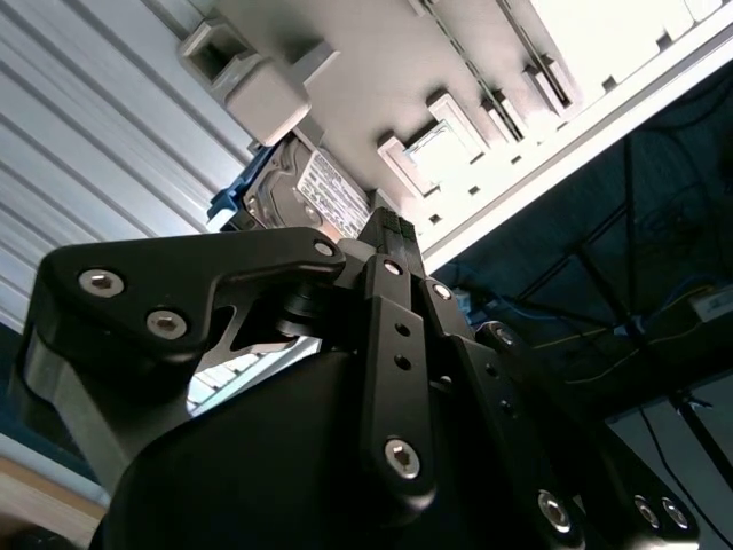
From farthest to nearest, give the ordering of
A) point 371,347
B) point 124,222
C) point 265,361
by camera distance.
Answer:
point 265,361 > point 124,222 > point 371,347

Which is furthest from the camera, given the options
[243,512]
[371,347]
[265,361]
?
[265,361]

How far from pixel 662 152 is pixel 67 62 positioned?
127.5 centimetres

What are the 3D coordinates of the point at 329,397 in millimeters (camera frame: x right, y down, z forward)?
(-6, 22, 78)

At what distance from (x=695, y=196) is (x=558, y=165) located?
1119 millimetres

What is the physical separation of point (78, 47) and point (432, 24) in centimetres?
25.3

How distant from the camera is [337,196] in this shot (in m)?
0.31

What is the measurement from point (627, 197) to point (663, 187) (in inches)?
4.06

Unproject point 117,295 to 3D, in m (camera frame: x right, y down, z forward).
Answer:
(-0.040, 0.004, 0.072)

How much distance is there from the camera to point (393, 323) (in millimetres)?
93

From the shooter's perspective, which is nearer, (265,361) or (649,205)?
(265,361)

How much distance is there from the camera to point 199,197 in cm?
38.4

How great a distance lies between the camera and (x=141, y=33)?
31.7 centimetres

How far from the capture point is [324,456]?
2.66 inches

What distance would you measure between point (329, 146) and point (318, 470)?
0.31 m

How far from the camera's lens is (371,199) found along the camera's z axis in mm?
356

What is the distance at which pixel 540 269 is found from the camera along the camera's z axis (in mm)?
1329

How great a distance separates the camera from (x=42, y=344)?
0.236 feet

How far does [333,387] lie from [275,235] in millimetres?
42

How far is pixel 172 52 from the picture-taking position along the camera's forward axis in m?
0.32

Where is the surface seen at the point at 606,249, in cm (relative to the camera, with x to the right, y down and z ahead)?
(68.9, -6.6, 128.4)

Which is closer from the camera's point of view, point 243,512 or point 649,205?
point 243,512

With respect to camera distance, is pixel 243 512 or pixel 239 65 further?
pixel 239 65
